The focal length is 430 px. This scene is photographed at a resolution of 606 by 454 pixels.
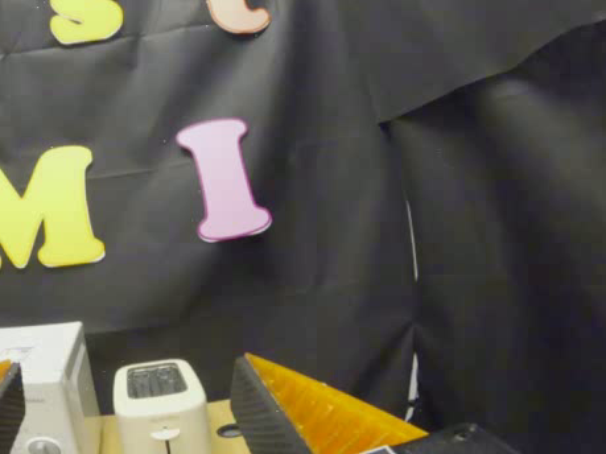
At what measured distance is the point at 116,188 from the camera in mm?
886

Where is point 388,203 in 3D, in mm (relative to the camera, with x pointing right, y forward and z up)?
(234, 1125, 64)

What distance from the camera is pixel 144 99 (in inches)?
36.51

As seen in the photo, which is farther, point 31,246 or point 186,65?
point 186,65

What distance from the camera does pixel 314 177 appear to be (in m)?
1.070

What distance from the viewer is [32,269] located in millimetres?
793

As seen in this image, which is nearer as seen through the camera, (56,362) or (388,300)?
(56,362)

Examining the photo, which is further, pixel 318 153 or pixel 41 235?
pixel 318 153

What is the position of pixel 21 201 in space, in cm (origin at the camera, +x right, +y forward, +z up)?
(-62.1, 79.0, 6.2)

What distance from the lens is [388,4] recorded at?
3.161 feet

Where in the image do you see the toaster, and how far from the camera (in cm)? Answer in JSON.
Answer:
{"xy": [163, 421], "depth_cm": 48.9}

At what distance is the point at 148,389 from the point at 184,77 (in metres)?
0.816

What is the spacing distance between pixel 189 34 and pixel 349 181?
59.4cm

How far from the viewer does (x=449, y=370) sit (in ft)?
3.348

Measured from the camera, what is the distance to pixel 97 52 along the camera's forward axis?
88.3 cm

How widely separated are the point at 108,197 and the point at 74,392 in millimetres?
564

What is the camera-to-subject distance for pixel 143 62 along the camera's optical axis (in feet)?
3.066

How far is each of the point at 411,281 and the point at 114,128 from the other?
0.895 m

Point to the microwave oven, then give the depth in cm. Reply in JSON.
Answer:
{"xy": [61, 409], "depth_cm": 39.1}
